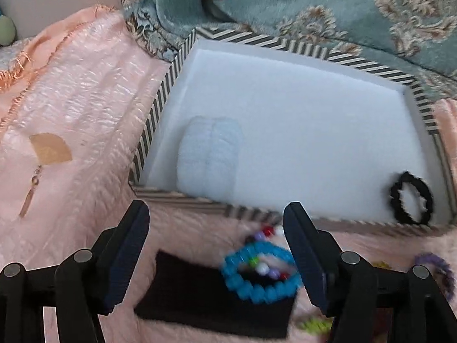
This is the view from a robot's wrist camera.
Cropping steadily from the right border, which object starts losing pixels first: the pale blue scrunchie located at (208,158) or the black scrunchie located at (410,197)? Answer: The black scrunchie
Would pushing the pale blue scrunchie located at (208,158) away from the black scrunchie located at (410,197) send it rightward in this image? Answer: No
